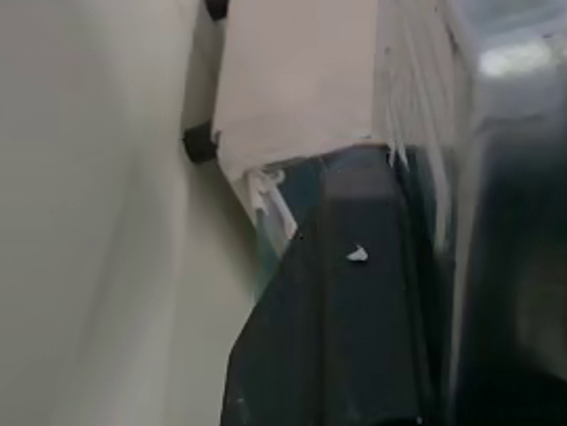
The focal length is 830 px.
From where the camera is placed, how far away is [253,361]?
0.068 meters

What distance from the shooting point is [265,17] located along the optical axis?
1.342ft

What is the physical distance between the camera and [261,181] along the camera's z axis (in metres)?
0.382

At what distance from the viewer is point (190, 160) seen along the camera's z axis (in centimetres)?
38.5

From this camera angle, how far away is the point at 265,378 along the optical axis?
6.6 cm

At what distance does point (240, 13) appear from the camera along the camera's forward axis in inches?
16.55

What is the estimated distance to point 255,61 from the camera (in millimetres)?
389

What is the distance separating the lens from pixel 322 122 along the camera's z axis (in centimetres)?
35.5
